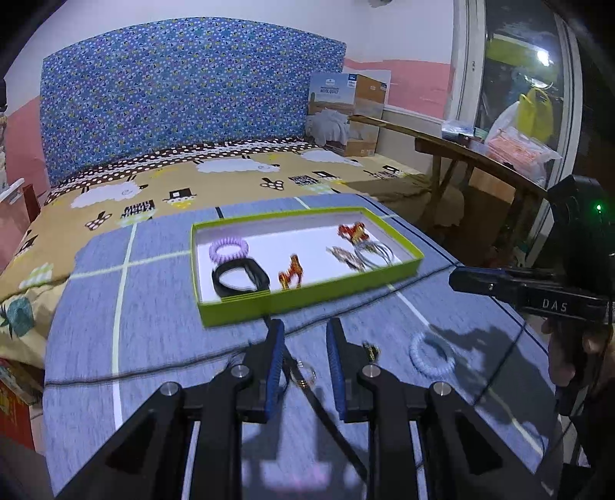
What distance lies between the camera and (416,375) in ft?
0.598

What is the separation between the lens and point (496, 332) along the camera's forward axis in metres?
0.225

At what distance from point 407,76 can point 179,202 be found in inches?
59.08

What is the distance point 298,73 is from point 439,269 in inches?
59.32

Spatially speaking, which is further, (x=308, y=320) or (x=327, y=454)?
(x=308, y=320)

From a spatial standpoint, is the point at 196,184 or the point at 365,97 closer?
the point at 196,184

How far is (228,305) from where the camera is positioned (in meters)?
0.196

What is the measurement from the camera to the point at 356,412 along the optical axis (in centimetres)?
6.4

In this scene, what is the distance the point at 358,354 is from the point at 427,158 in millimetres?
1420

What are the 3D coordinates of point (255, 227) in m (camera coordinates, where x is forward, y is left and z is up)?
(0.330, 0.069, 0.053)

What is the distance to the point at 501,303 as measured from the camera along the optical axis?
0.890ft

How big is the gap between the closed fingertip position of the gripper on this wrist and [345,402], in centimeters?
6.6

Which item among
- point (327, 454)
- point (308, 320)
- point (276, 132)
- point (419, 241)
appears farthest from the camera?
point (276, 132)

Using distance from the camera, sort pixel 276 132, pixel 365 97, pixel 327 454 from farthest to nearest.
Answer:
pixel 276 132 > pixel 365 97 > pixel 327 454

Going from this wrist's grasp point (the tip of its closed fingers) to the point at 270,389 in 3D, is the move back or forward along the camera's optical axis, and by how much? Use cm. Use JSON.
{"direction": "back", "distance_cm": 5.7}

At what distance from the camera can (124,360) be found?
155mm

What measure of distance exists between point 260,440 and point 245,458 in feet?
0.058

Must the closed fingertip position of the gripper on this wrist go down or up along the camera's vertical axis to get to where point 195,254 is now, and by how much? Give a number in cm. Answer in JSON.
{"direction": "up", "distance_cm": 4.7}

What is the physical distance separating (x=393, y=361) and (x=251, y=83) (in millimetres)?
1492

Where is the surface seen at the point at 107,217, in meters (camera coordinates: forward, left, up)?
(0.468, 0.534, 0.127)

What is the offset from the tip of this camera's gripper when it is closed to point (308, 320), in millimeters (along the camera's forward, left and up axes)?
(94, -4, -19)

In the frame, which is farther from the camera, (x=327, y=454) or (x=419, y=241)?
(x=419, y=241)

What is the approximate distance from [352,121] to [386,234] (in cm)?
108.2

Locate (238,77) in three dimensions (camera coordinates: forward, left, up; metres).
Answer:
(0.998, 0.376, 1.063)

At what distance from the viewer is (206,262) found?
0.278m

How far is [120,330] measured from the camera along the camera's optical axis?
6.98 inches

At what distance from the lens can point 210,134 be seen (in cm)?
113.5
